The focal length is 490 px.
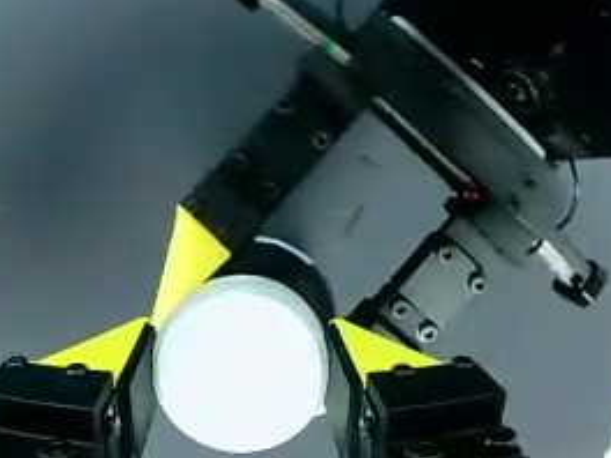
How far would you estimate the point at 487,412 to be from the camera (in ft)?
0.27

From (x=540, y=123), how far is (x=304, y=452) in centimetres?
24.8

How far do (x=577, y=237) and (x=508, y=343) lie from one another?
0.10 m

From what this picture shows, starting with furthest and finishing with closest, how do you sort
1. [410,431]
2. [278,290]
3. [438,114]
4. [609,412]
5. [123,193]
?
[609,412]
[123,193]
[438,114]
[278,290]
[410,431]

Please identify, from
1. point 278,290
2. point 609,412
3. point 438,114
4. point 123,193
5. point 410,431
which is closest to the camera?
point 410,431

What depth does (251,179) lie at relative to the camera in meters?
0.13

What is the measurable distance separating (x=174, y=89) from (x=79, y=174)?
0.09 metres

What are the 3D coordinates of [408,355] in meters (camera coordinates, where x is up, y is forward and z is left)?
(-0.027, 0.100, -0.022)

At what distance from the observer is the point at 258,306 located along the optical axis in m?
0.10

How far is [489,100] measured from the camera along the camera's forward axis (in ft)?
0.40

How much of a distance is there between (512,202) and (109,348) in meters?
0.11

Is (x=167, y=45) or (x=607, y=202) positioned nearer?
(x=167, y=45)

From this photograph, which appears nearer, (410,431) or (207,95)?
(410,431)

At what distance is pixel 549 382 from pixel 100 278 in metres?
0.32

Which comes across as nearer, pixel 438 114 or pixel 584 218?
pixel 438 114

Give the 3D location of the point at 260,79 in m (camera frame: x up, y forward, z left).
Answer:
(0.101, 0.317, 0.030)

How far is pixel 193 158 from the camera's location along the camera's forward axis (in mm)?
302

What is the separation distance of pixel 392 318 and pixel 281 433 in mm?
54

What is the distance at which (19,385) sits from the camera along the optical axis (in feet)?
0.25

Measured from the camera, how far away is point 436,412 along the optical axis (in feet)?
0.26

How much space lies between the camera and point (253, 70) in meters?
0.32

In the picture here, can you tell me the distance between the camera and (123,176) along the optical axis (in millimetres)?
293

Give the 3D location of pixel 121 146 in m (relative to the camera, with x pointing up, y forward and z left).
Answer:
(0.051, 0.295, 0.118)
